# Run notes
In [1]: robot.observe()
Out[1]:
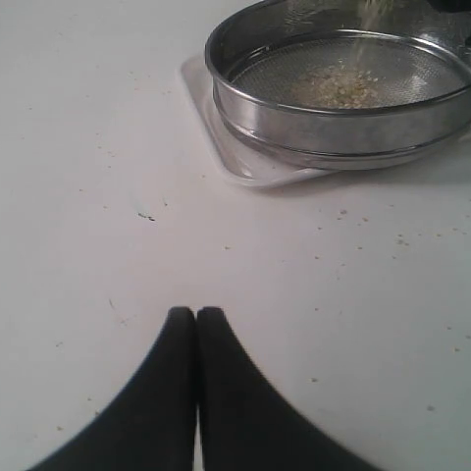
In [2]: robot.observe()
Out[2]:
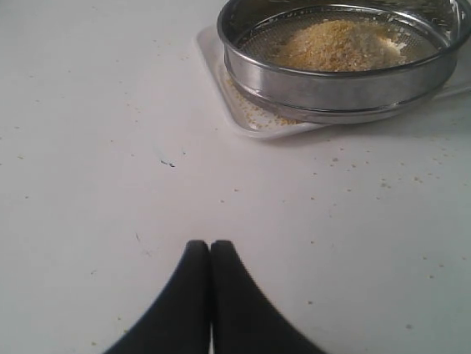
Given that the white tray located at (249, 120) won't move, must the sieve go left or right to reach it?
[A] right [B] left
B
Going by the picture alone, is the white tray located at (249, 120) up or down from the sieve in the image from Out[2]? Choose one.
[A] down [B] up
A
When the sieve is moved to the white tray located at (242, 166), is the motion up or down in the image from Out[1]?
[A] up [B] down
B
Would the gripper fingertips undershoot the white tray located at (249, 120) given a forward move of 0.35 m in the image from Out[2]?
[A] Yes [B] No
B
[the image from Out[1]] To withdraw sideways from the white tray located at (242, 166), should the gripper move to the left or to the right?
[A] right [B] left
B
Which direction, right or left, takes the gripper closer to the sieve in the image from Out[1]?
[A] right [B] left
A
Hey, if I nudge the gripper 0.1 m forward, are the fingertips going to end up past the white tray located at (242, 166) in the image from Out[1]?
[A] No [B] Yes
A
